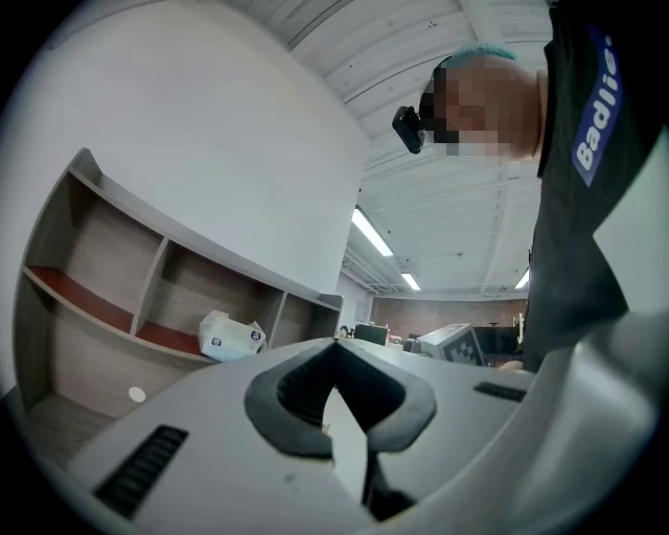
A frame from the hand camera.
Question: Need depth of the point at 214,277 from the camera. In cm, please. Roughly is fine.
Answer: about 40 cm

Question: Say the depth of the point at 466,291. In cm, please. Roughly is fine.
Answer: about 430 cm

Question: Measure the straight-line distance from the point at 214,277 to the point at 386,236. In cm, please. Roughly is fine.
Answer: about 302 cm

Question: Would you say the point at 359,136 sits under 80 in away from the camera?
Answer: yes

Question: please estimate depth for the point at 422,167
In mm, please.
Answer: about 1517 mm

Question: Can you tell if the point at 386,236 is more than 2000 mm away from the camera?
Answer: yes

